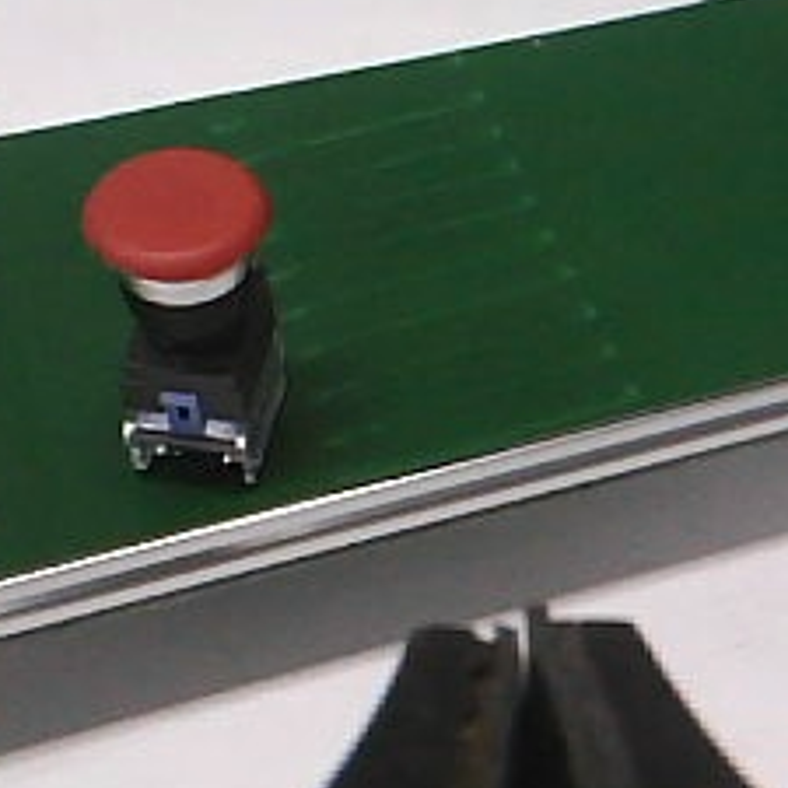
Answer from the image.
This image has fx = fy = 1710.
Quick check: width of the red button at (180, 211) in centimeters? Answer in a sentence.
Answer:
It's about 3.7 centimetres across.
